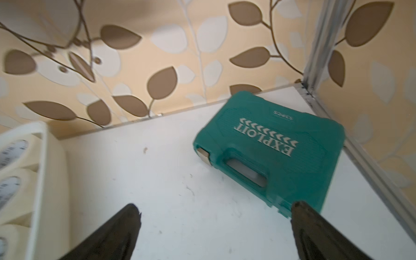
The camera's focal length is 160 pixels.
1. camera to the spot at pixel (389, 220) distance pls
Approximately 0.236 metres.
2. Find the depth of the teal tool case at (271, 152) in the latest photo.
Approximately 0.280 metres.
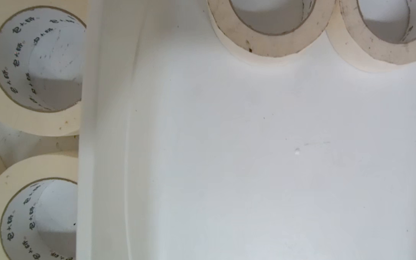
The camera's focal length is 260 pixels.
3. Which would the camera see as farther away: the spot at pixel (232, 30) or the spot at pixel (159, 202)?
The spot at pixel (159, 202).
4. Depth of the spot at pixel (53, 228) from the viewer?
Approximately 0.275 metres.
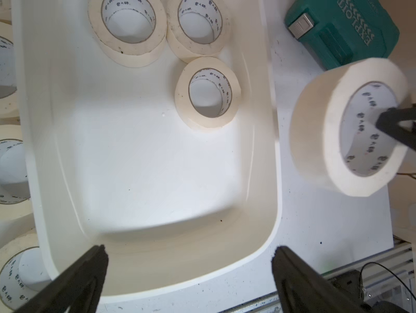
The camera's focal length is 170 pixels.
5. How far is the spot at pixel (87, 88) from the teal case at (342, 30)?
Approximately 0.514 metres.
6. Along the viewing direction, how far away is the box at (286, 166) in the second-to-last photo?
Approximately 0.254 metres.
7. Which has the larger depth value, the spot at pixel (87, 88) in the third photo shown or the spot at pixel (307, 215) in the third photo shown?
The spot at pixel (307, 215) in the third photo shown.
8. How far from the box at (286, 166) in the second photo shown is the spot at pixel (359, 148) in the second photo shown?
Approximately 0.081 metres.
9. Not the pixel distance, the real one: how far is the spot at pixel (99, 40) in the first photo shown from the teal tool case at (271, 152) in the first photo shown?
Approximately 0.409 metres.
